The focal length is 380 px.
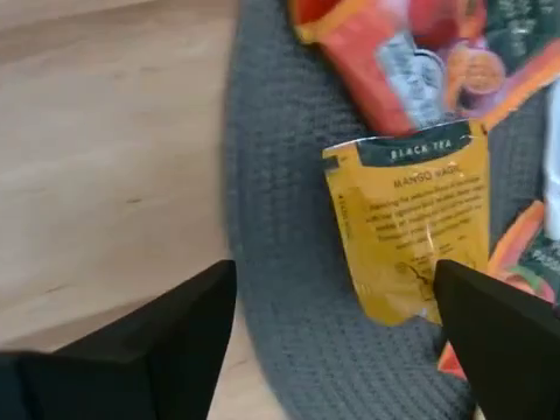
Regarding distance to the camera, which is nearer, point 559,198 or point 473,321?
point 473,321

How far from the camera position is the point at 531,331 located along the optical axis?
0.210ft

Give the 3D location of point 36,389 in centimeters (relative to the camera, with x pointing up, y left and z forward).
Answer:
(-1.8, 2.4, 3.8)

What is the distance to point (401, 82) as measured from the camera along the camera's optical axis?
11.3cm

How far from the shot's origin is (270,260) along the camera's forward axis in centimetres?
12.1

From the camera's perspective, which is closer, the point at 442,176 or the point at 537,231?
the point at 442,176

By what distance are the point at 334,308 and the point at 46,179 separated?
0.312 feet

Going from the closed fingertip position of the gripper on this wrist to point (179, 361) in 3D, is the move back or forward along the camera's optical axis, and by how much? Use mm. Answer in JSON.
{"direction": "back", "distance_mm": 39}

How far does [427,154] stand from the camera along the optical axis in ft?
0.35

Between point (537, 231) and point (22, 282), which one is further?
point (537, 231)

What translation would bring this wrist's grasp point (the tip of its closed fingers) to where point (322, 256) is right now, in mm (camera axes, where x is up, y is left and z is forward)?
(5, 3, 16)

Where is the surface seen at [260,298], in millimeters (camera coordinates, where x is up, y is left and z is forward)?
(-29, 6, 124)

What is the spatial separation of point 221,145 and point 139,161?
0.075 ft

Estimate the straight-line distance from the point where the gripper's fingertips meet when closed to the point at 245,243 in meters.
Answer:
0.03

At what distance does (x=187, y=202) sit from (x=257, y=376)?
0.07 m

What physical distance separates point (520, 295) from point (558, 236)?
0.304 ft

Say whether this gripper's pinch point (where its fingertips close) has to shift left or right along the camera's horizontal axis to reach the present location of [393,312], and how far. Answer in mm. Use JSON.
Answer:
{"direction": "right", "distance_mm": 18}

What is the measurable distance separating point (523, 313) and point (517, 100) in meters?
0.09

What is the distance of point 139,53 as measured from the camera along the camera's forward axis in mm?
102

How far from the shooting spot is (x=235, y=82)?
0.11 metres

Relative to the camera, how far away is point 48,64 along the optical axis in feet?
0.32

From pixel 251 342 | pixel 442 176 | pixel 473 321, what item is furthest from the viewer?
pixel 251 342

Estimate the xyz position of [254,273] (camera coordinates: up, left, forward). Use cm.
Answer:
(-2.0, 0.8, 12.1)

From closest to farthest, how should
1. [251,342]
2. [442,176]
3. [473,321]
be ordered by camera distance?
[473,321] → [442,176] → [251,342]

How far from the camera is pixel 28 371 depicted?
0.04m

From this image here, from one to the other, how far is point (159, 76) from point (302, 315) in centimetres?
8.6

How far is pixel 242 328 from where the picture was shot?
0.13 meters
